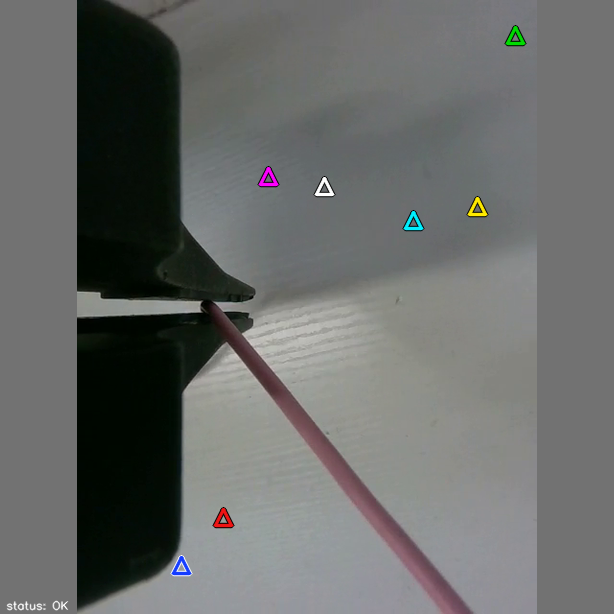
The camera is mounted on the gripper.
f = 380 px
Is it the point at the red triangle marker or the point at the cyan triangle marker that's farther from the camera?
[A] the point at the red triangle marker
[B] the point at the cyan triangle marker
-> A
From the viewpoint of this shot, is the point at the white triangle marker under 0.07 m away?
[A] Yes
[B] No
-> B
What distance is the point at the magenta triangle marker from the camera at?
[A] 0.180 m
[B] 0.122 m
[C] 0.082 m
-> A
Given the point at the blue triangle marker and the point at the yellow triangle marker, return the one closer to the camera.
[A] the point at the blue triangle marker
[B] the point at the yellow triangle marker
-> B
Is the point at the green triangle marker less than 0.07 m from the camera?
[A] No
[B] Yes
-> A
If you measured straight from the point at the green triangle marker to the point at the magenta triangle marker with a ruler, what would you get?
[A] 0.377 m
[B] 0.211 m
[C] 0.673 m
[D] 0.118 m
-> D
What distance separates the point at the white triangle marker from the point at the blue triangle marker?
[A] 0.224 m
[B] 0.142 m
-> A
